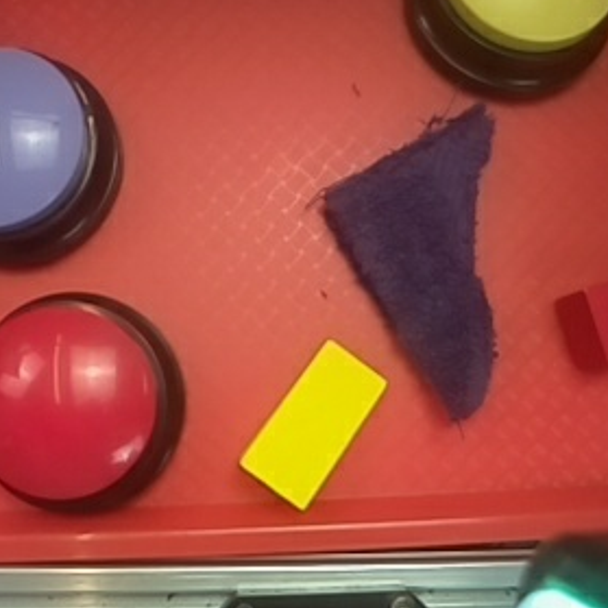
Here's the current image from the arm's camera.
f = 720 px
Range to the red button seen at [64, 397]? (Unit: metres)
~0.257 metres

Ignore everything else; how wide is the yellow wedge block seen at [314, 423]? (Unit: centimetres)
~3.1 centimetres

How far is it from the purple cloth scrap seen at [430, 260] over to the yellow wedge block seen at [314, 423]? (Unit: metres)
~0.082 metres

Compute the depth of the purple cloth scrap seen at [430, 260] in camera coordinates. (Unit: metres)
~0.292 metres

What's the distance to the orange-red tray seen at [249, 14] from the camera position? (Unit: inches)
~11.9 inches

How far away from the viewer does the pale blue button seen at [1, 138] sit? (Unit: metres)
~0.267 metres

